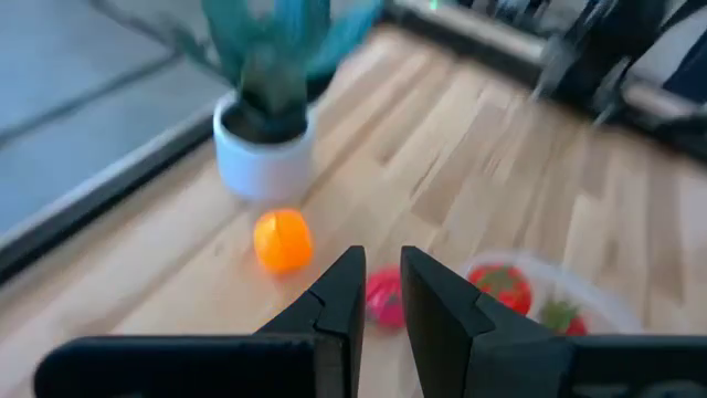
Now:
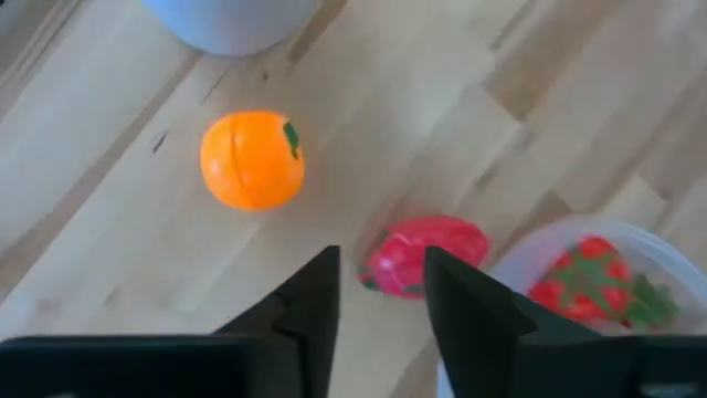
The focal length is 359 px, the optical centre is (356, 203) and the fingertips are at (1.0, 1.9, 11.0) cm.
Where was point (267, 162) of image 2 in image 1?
[296, 233]
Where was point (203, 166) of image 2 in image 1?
[256, 243]
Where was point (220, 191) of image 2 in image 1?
[266, 256]
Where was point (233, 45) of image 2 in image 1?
[269, 191]
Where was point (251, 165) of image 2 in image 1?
[287, 236]
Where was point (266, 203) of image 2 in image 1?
[294, 263]
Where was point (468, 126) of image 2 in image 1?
[408, 231]
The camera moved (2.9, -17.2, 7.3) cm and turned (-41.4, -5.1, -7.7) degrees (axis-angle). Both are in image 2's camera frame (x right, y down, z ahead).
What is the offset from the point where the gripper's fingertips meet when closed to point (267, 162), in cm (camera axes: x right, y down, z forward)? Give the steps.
In image 1: (296, 233)
Lens distortion: small
Corrected for the turn = (296, 233) rotated by (41.4, 5.1, 7.7) degrees = (336, -71)
Disparity in y = -71 - 162 = -233 px
Pixels from centre = -71 - 203 = -274 px
Depth = (focal length * move down - pixels from centre * move ahead) / disparity = (359 * (-17.2) - (-274) * 7.3) / (-233) = (-6174.8 - (-2000.2)) / (-233) = -4174.6 / (-233) = 17.9 cm
Right of the camera = (x - centre x) * depth / focal length = (267 - 356) * 17.9 / 359 = -4.4 cm
Down from the camera = (y - centre y) * depth / focal length = (162 - 203) * 17.9 / 359 = -2.0 cm
From the fingertips = (right, down, depth) - fingertips = (-4.4, -2.0, 17.9) - (1.0, 1.9, 11.0) = (-5.4, -3.9, 6.9) cm
Would closing now pinch that exact spot? no
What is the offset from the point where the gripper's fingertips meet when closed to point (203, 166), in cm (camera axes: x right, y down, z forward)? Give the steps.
In image 1: (256, 243)
Lens distortion: small
Corrected for the turn = (256, 243) rotated by (41.4, 5.1, 7.7) degrees = (288, -62)
Disparity in y = -62 - 166 = -228 px
Pixels from centre = -62 - 203 = -265 px
Depth = (focal length * move down - pixels from centre * move ahead) / disparity = (359 * (-17.2) - (-265) * 7.3) / (-228) = (-6174.8 - (-1934.5)) / (-228) = -4240.3 / (-228) = 18.6 cm
Right of the camera = (x - centre x) * depth / focal length = (203 - 356) * 18.6 / 359 = -7.9 cm
Down from the camera = (y - centre y) * depth / focal length = (166 - 203) * 18.6 / 359 = -1.9 cm
From the fingertips = (right, down, depth) - fingertips = (-7.9, -1.9, 18.6) - (1.0, 1.9, 11.0) = (-8.9, -3.8, 7.6) cm
Would closing now pinch that exact spot? no
